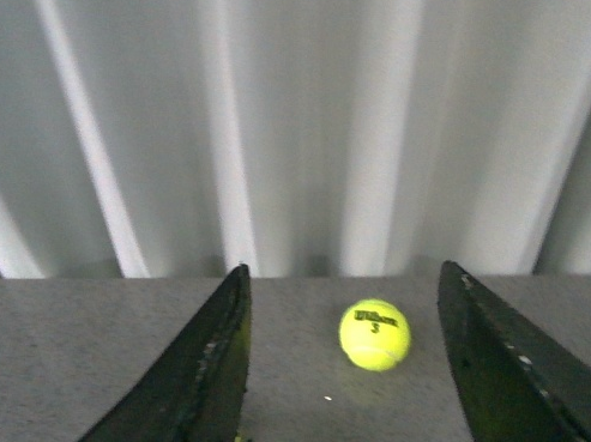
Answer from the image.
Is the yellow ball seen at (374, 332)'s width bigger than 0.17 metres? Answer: no
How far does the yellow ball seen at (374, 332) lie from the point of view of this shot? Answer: ~470 millimetres
